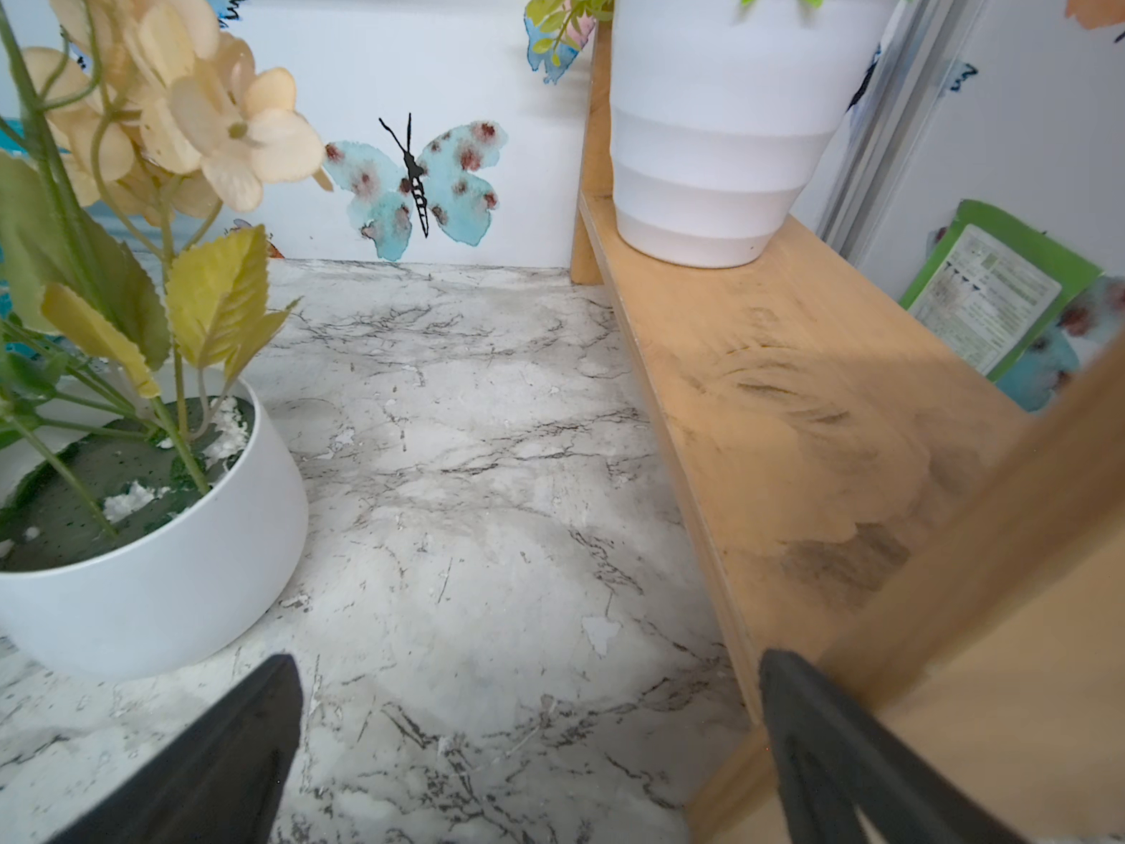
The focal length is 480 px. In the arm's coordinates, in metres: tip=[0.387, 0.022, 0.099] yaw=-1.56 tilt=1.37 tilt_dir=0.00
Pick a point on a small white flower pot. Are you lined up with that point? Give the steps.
Small white flower pot: pixel (126, 579)
Where the gripper would land, going straight down: (505, 825)
Error right in the image ~ -0.118 m
Error up in the image ~ 0.039 m
Image right, in the arm's axes = (cos(yaw), sin(yaw)) = (cos(-1.56), sin(-1.56)) = (0.011, -1.000)
Image up, in the arm's axes = (-sin(yaw), cos(yaw)) = (1.000, 0.011)
Move = error right * image right + error up * image up = -0.118 * (0.011, -1.000) + 0.039 * (1.000, 0.011) = (0.038, 0.118) m
Goal = tip + move = (0.387, 0.022) + (0.038, 0.118) = (0.425, 0.140) m
Length of the move = sqrt(0.038**2 + 0.118**2) = 0.124 m
Lined up (within 0.02 m)? 0.124 >= 0.02, so no
